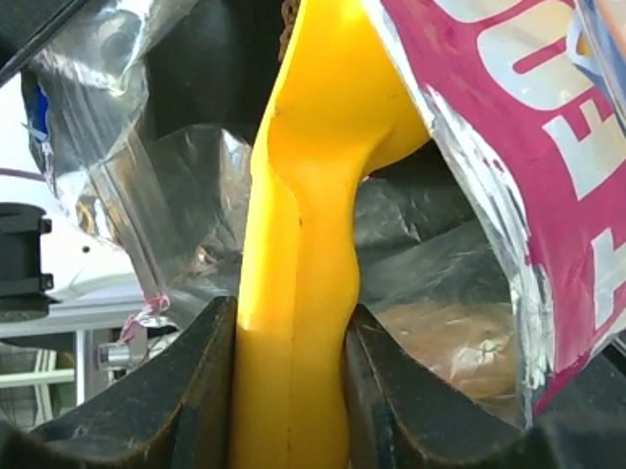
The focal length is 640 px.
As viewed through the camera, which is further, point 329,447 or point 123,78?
point 123,78

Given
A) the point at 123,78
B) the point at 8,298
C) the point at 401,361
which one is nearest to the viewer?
the point at 401,361

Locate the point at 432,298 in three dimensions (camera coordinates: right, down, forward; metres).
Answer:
(0.032, 0.017, 0.174)

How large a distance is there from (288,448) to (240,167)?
12.5 centimetres

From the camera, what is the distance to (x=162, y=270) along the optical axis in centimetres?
20.3

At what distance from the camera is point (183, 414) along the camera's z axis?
0.257ft

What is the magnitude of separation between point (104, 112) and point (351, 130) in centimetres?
9.7

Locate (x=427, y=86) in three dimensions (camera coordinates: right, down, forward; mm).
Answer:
(21, -28, 119)

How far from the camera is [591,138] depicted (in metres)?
0.134

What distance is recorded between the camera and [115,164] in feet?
0.639

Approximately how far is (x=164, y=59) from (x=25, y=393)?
3322mm

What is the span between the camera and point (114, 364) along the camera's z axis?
1054mm

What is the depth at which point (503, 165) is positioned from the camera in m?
0.121

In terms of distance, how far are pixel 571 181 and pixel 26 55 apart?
0.542 ft

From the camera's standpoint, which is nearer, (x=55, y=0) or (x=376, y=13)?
(x=376, y=13)

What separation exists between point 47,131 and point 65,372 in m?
2.996

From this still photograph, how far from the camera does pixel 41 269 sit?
1.680 feet

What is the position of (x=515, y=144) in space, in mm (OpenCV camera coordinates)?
(40, -18, 125)

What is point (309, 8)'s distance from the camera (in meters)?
0.127

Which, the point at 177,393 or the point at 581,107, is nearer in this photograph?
the point at 177,393

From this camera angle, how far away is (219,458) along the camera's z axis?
9.9 cm

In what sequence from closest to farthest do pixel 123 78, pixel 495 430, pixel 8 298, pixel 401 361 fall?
pixel 495 430 < pixel 401 361 < pixel 123 78 < pixel 8 298

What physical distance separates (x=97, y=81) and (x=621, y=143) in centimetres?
14.9
